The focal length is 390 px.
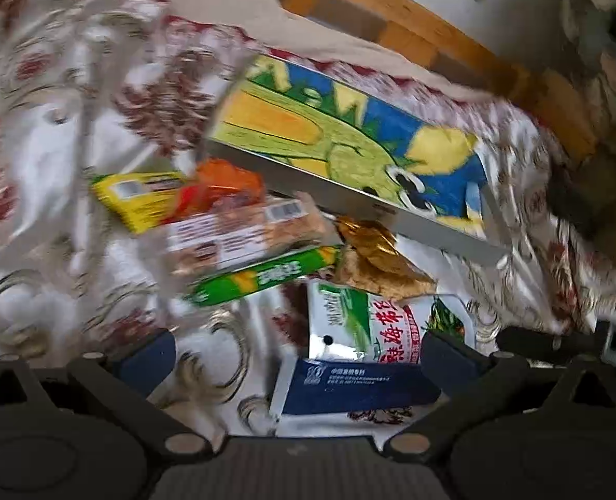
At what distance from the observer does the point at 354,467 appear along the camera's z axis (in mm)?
55

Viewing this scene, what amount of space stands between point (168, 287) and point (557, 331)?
46.5 cm

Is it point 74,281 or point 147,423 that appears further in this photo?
point 74,281

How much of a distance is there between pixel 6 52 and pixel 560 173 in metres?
0.71

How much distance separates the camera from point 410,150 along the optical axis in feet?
1.76

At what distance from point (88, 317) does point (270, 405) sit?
12.6 cm

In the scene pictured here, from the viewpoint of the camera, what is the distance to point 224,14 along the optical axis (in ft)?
1.63

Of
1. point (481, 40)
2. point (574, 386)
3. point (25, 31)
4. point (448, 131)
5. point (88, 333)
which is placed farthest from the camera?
point (481, 40)

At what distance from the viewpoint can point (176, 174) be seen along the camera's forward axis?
31.0cm

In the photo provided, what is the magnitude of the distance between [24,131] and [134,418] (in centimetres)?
26.8

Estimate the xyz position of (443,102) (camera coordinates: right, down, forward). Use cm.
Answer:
(23.7, -25.4, 60.6)

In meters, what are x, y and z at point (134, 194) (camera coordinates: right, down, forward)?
(-0.122, -0.039, 0.248)

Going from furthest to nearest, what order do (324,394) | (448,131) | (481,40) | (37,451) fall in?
(481,40) > (448,131) > (324,394) > (37,451)

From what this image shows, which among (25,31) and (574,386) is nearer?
(574,386)

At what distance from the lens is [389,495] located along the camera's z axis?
4.8 cm

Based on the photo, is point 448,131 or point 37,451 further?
point 448,131

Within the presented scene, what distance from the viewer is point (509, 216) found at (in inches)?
20.23

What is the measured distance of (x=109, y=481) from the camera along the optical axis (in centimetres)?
4.5

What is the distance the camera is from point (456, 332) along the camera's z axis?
30.2 centimetres

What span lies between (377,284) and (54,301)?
0.24 m

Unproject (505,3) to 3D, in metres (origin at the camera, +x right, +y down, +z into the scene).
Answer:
(0.431, -0.526, 0.619)

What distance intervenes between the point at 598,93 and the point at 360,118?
1.503 feet

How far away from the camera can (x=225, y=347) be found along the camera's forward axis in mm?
242
